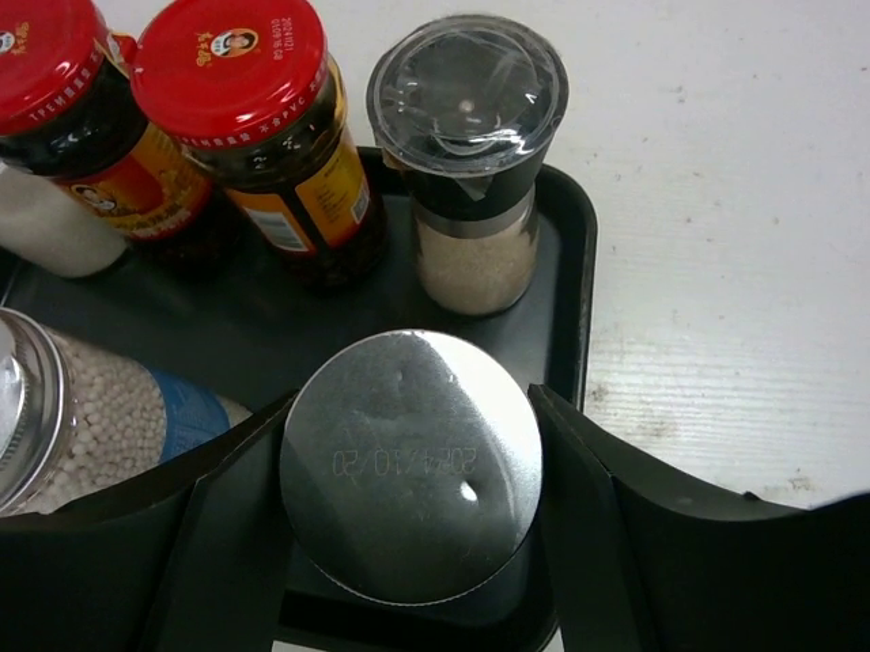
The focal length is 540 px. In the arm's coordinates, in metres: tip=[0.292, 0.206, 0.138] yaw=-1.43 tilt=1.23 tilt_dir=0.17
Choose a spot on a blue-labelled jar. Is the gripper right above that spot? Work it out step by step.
Blue-labelled jar: pixel (82, 408)
Where the gripper would land: (419, 399)
Offset right in the picture ~ -0.087 m
Offset up in the picture ~ -0.003 m
Picture right, in the arm's axes = (cos(yaw), sin(yaw)) = (cos(-1.43), sin(-1.43)) = (0.140, -0.990)
Picture up, in the arm's axes = (-sin(yaw), cos(yaw)) = (0.990, 0.140)
Move = offset right * picture right + offset up * picture up = -0.087 * (0.140, -0.990) + (-0.003) * (0.990, 0.140) = (-0.015, 0.086) m
Goal = tip + move = (0.292, 0.206) + (-0.015, 0.086) = (0.277, 0.292) m
Distance to move = sqrt((-0.015)**2 + 0.086**2) = 0.087 m
Lined up (within 0.02 m)? 0.087 >= 0.02, so no
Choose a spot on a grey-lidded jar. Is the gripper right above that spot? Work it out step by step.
Grey-lidded jar: pixel (469, 102)
Where the gripper would land: (419, 399)
Offset right in the picture ~ 0.018 m
Offset up in the picture ~ 0.087 m
Picture right, in the arm's axes = (cos(yaw), sin(yaw)) = (cos(-1.43), sin(-1.43)) = (0.140, -0.990)
Picture up, in the arm's axes = (-sin(yaw), cos(yaw)) = (0.990, 0.140)
Move = offset right * picture right + offset up * picture up = 0.018 * (0.140, -0.990) + 0.087 * (0.990, 0.140) = (0.089, -0.006) m
Goal = tip + move = (0.292, 0.206) + (0.089, -0.006) = (0.381, 0.200) m
Distance to move = sqrt(0.089**2 + (-0.006)**2) = 0.089 m
Lined up (within 0.02 m)? 0.089 >= 0.02, so no
